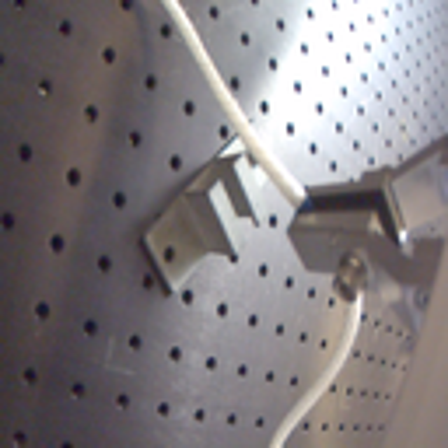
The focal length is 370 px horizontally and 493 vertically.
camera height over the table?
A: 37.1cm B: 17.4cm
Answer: B: 17.4cm
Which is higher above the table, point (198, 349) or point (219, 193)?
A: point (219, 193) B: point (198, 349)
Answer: A: point (219, 193)
